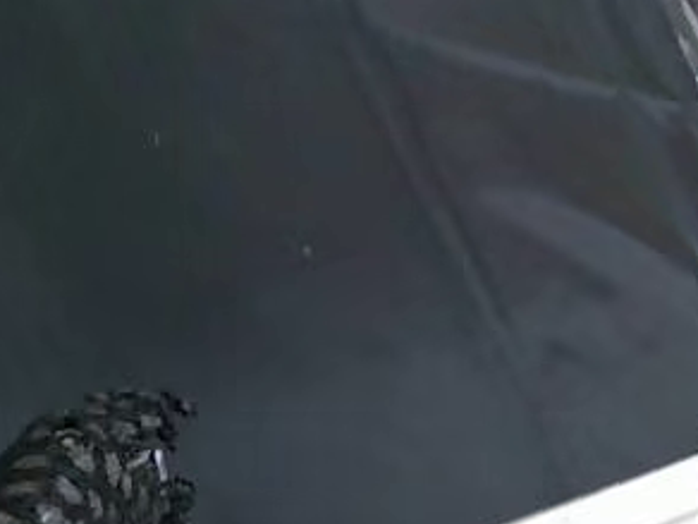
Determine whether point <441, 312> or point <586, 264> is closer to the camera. point <441, 312>
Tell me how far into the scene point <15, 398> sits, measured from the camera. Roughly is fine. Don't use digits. one hundred sixty-five millimetres
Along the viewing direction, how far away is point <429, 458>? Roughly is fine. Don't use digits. two hundred twenty-four millimetres
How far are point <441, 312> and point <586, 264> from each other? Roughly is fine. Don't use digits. ninety-two millimetres
